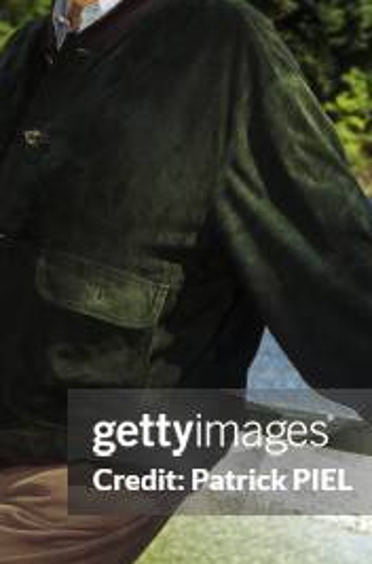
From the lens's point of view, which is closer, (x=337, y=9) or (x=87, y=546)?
(x=87, y=546)

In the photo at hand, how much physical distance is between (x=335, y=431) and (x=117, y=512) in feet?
1.20

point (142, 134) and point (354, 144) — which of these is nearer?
point (142, 134)

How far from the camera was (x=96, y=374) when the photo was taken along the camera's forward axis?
7.20 ft

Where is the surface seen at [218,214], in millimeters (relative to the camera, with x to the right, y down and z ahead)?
(49, -101, 2256)

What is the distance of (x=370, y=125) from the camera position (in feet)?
168

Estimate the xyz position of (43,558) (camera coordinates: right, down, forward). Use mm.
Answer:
(-213, 412, 2273)

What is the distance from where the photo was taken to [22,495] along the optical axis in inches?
89.9

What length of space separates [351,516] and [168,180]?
831 centimetres

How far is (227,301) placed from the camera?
232cm

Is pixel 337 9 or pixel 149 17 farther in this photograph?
pixel 337 9

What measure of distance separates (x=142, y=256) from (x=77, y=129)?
24 centimetres

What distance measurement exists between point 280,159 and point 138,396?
40 centimetres

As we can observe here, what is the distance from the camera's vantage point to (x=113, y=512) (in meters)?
2.30

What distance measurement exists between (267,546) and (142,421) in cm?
725

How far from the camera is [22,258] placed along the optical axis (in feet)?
7.48

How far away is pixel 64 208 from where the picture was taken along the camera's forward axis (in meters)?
2.28

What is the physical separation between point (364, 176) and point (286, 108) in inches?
1731

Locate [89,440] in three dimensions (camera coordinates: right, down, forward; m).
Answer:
(-0.14, 0.23, 2.23)

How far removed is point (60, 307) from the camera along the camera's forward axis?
2.21 metres

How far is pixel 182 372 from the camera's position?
2294 millimetres
